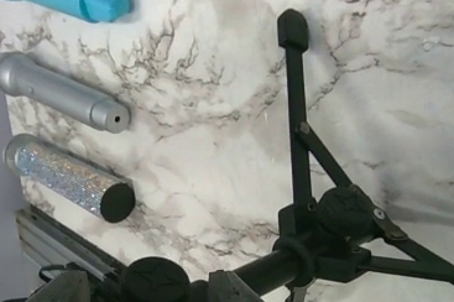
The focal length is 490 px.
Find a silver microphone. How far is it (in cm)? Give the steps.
Pixel: (56, 92)
Edges: (54, 109), (66, 77)
Span in pixels = √((66 − 54)² + (109 − 77)²) = 34 px
True span ≈ 3.3 cm
Depth = focal length × true span / span in pixels = 490 × 3.3 / 34 = 47.6 cm
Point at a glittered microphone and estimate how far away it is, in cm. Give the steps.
Pixel: (67, 176)
Edges: (61, 194), (79, 160)
Span in pixels = √((79 − 61)² + (194 − 160)²) = 38 px
True span ≈ 3.8 cm
Depth = focal length × true span / span in pixels = 490 × 3.8 / 38 = 49.0 cm
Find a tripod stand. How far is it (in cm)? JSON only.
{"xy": [343, 222], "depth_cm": 20.5}
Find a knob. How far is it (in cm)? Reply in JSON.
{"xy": [157, 282], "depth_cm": 17.4}
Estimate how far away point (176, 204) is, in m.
0.40
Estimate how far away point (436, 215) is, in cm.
22.3
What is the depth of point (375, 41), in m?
0.22
